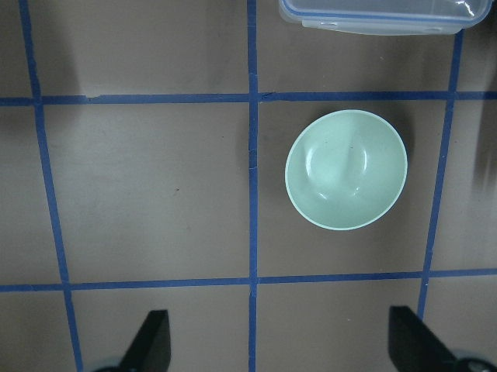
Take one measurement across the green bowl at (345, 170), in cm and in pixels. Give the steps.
Physical size ≈ 13.5 cm
Edge pixels: (301, 214), (390, 125)
Size in pixels = √((390 − 301)² + (214 − 125)²) = 126 px
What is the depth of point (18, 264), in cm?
46.2
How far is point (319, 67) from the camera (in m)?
0.41
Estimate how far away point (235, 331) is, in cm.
50.6
